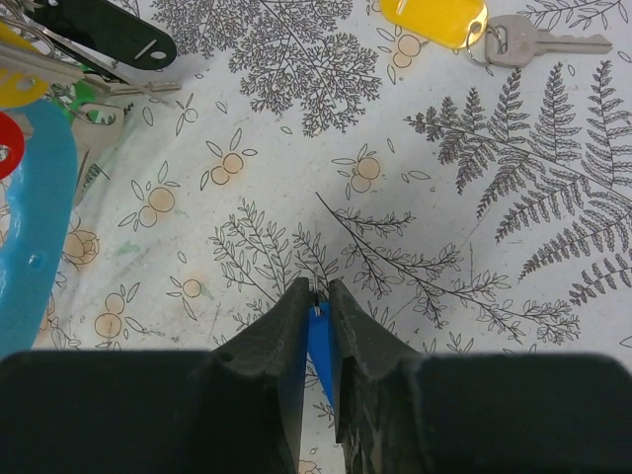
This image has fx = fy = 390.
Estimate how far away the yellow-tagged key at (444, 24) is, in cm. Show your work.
Physical size: about 3.8 cm
Opposite edges: (396, 24), (486, 24)
Apparent size = 486 - 396 = 90 px
Depth = focal length * physical size / apparent size = 390 * 3.8 / 90 = 16.5 cm
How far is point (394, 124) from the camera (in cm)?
17.0
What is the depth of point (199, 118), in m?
0.18
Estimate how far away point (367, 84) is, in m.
0.17
